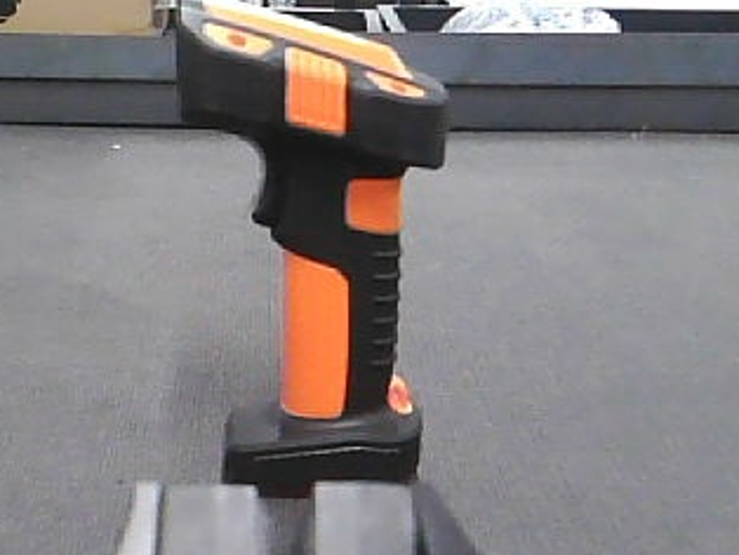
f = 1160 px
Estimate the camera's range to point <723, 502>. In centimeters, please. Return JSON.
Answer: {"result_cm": 44.8}
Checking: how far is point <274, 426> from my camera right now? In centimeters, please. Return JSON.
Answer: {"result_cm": 43.7}
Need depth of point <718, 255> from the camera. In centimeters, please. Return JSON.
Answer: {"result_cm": 71.3}
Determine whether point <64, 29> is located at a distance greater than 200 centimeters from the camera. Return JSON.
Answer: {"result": false}
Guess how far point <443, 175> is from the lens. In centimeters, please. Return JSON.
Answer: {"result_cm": 85.7}
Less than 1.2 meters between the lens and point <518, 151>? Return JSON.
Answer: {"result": true}
